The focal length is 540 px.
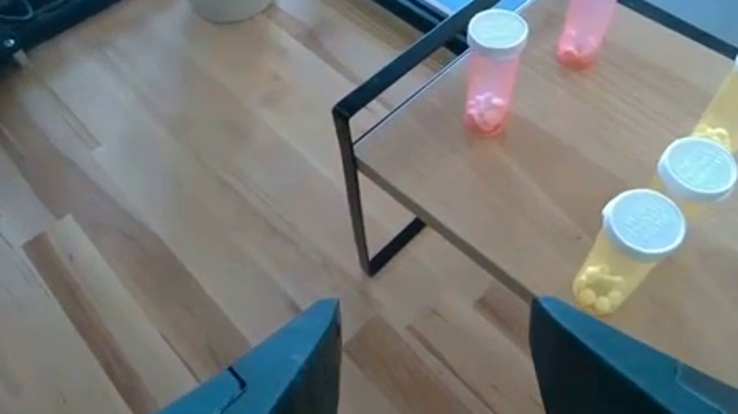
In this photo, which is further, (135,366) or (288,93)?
(288,93)

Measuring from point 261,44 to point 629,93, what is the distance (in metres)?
0.377

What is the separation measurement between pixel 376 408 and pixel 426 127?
0.193 m

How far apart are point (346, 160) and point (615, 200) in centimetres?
14.5

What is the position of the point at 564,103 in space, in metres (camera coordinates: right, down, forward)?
(0.110, -0.058, 0.299)

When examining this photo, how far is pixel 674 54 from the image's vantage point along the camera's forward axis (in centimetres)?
31.4

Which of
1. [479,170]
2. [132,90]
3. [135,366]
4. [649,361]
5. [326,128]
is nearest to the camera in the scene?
[649,361]

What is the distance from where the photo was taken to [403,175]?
277mm

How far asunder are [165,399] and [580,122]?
32.3 cm

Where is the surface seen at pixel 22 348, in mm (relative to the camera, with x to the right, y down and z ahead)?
(-254, 104, 400)

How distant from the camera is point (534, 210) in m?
0.261

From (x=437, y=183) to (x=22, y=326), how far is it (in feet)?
1.114

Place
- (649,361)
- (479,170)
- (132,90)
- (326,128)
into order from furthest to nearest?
(132,90), (326,128), (479,170), (649,361)

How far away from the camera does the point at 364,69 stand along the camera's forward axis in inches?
20.89

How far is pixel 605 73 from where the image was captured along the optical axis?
0.310 m

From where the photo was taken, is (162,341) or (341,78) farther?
(341,78)

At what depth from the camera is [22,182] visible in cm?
48.3

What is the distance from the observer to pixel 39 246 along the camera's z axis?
1.463ft

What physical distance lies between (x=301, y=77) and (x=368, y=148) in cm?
26.9

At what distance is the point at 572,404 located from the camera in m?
0.085

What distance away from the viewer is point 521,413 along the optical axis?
35.2 centimetres

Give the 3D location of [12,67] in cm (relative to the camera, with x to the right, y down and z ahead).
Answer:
(-36.1, -14.2, 56.5)

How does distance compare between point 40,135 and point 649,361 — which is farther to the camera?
point 40,135
